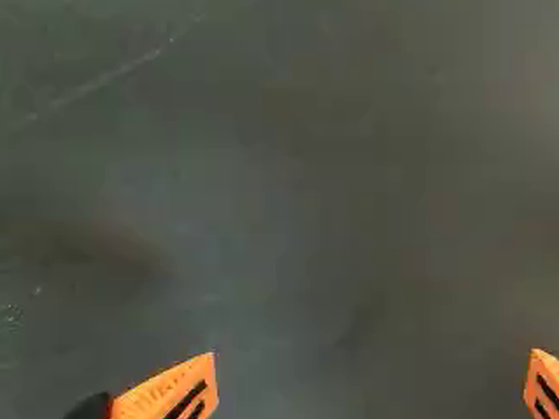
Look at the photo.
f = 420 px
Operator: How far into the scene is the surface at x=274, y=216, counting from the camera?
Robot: Approx. 21.3 centimetres
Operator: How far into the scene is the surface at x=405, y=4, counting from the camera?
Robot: Approx. 18.7 centimetres
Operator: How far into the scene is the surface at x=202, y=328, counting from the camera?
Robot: Approx. 23.0 centimetres
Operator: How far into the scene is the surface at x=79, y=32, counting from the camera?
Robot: Approx. 15.4 centimetres
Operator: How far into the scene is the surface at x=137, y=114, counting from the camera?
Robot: Approx. 17.0 centimetres
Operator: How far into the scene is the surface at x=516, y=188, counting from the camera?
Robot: Approx. 28.1 centimetres
